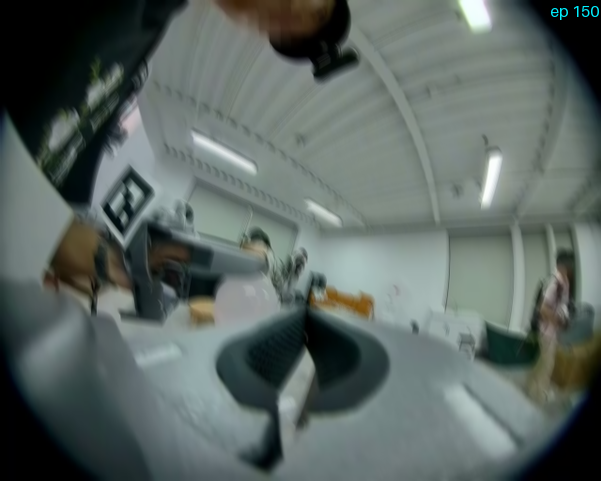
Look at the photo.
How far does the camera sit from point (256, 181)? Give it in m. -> 3.73 meters
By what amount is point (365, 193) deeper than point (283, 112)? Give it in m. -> 1.39 meters
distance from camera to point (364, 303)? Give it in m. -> 3.63 meters
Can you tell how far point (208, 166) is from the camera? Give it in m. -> 3.39 meters
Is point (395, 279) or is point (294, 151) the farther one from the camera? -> Point (395, 279)
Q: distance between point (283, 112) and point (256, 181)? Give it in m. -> 2.34 meters
